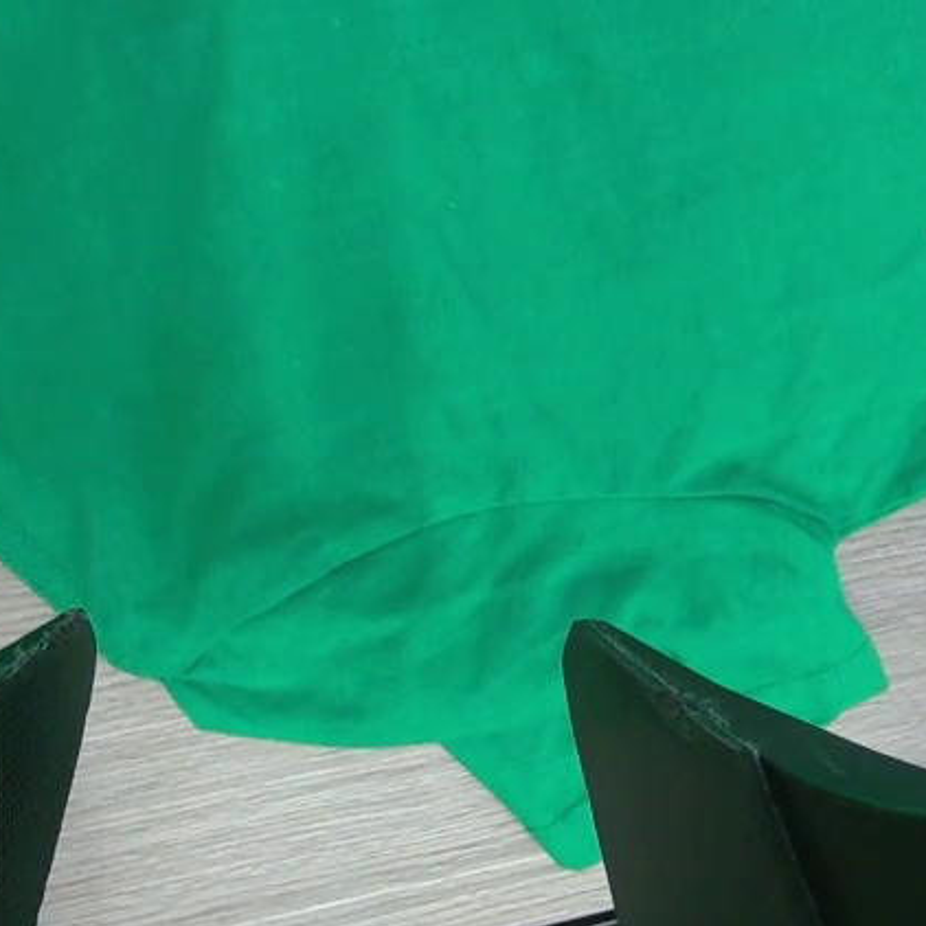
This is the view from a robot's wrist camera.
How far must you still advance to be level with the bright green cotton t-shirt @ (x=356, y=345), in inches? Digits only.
3.8

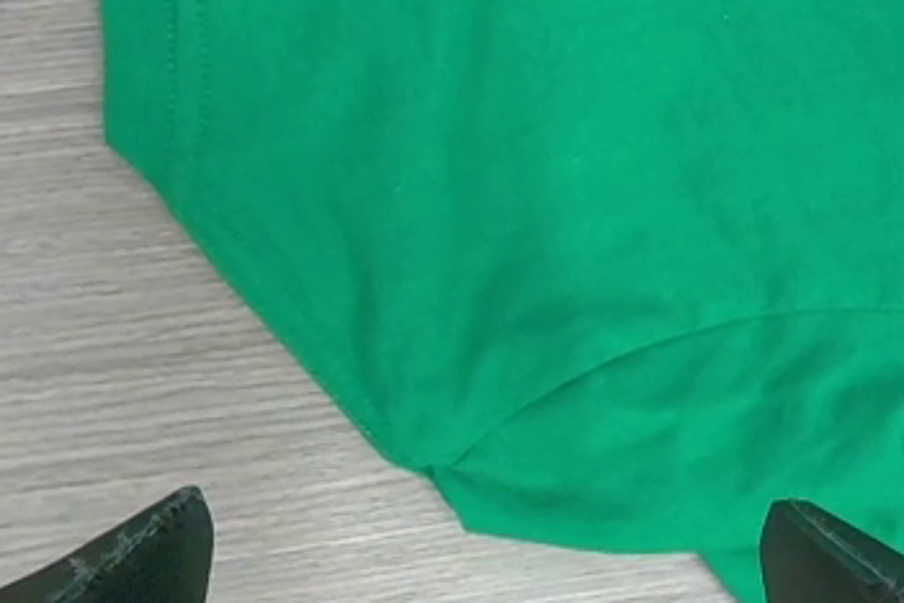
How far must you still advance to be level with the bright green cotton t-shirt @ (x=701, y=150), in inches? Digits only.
5.7

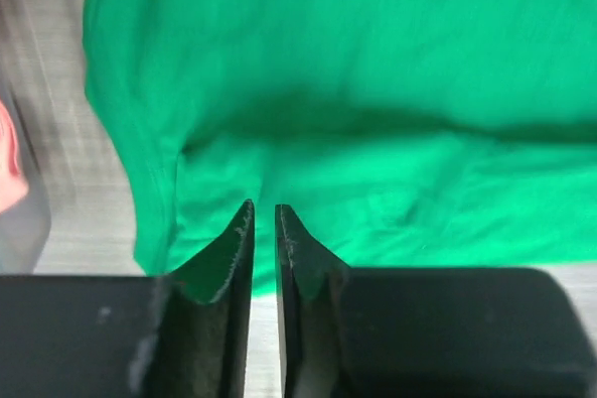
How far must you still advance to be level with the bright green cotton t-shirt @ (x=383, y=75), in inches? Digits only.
3.3

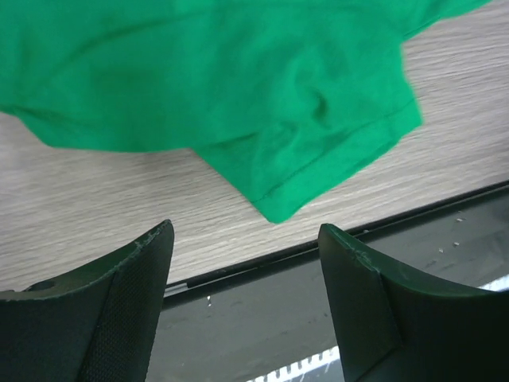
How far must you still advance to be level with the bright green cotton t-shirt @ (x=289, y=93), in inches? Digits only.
2.9

